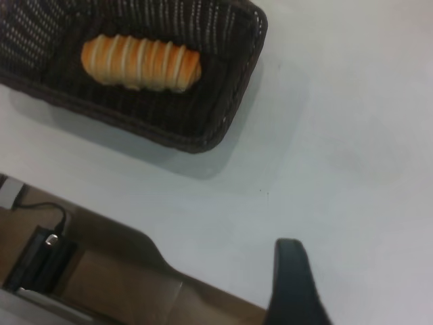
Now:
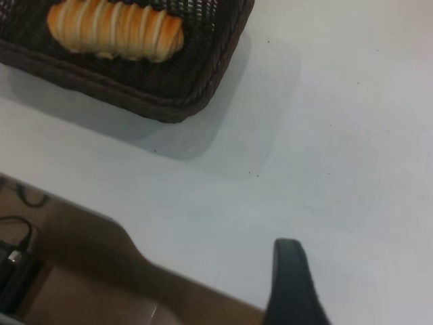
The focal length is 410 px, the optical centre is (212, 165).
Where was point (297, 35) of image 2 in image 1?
[305, 59]
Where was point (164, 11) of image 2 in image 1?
[183, 48]
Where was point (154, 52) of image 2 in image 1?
[175, 85]
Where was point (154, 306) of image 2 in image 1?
[179, 283]
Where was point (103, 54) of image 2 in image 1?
[131, 86]
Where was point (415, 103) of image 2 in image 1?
[413, 123]
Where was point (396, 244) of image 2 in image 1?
[390, 255]
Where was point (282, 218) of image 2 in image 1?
[289, 231]
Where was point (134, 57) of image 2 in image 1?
[158, 88]
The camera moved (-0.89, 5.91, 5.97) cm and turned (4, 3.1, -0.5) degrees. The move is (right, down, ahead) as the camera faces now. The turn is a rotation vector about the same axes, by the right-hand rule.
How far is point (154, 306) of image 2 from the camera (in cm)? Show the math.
Same point in image 1: (179, 283)
Lens distortion: small
Corrected for the turn = (179, 283) rotated by (-4, -3.1, 0.5) degrees = (154, 315)
Parallax in y = 315 − 306 = 9 px, too small to triangulate
Depth by eye ≈ 125.6 cm
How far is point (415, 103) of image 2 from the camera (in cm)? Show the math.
Same point in image 1: (413, 123)
Lens distortion: small
Corrected for the turn = (413, 123) rotated by (-4, -3.1, 0.5) degrees = (386, 154)
Parallax in y = 154 − 103 = 51 px
Pixels from centre = 154 − 165 = -11 px
Depth = (focal length × move down − pixels from centre × move ahead) / parallax = (410 × 5.91 − (-11) × 5.97) / 51 = (2423.1 − (-65.67)) / 51 = 2488.77 / 51 = 48.8 cm
